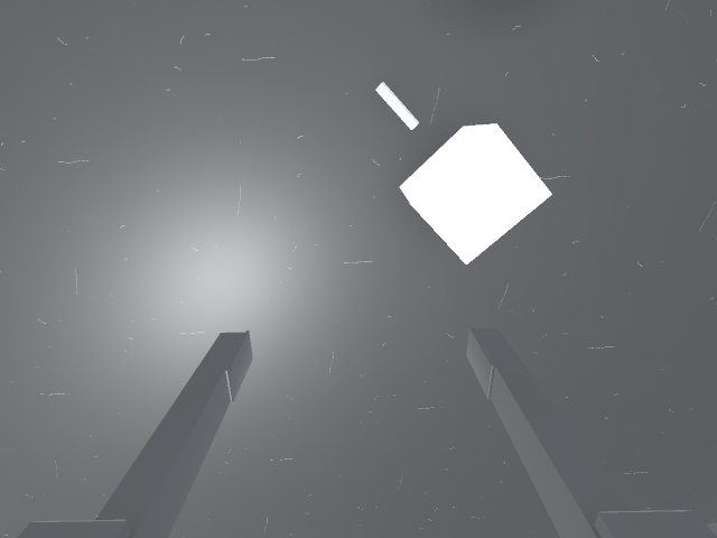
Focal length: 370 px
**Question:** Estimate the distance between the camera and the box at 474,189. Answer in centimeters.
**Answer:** 25.8 cm

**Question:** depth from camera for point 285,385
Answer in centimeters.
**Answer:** 42.8 cm

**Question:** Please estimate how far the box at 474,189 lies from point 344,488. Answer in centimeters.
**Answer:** 42.3 cm

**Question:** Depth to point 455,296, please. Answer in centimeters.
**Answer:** 38.5 cm

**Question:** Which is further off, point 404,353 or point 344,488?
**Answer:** Point 344,488

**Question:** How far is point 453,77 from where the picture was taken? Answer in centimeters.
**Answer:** 31.5 cm

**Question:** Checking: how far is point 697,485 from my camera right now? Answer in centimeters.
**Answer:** 47.1 cm

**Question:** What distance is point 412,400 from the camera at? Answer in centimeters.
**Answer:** 43.2 cm

